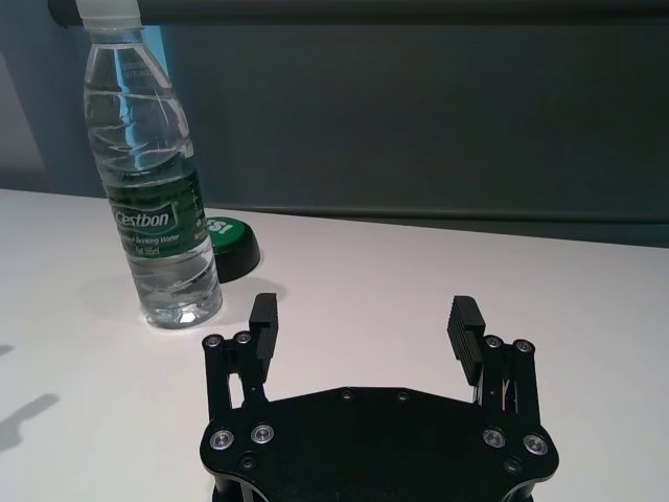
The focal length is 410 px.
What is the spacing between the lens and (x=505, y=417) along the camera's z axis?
106 mm

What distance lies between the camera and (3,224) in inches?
19.68

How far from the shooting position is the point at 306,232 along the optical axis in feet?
1.531

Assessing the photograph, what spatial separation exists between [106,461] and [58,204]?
17.58 inches

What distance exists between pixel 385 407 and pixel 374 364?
186 mm

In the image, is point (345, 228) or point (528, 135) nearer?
point (345, 228)

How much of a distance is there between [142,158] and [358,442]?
0.225m

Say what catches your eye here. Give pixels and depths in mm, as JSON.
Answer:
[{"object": "bottle", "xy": [146, 178], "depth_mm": 260}]

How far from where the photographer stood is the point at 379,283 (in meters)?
0.376

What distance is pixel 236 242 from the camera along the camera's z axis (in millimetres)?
380

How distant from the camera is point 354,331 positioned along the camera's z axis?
320 millimetres

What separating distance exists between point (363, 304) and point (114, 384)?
193 millimetres

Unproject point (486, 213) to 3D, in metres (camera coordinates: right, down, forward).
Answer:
(0.296, -0.082, 0.813)

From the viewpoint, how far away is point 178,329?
1.063 ft

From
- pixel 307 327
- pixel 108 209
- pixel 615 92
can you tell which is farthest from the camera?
pixel 615 92

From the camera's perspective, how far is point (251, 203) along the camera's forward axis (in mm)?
918

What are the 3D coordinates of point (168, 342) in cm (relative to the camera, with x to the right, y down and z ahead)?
(-12.8, 6.6, 31.2)

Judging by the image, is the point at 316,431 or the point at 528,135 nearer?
the point at 316,431
